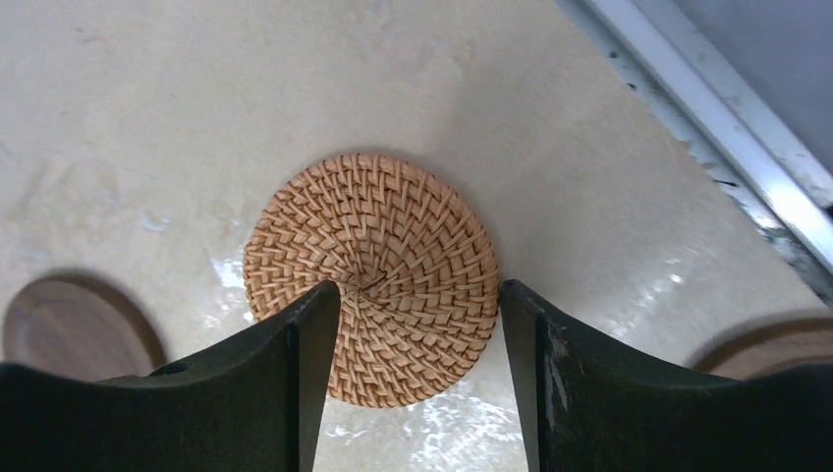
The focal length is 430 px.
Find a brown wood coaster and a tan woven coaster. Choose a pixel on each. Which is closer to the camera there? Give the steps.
Brown wood coaster: pixel (79, 334), depth ≈ 19.5 cm
Tan woven coaster: pixel (368, 226), depth ≈ 15.2 cm
Comparison: 15.2 < 19.5
Answer: tan woven coaster
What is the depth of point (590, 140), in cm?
13.7
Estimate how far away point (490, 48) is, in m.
0.137
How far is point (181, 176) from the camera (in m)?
0.172
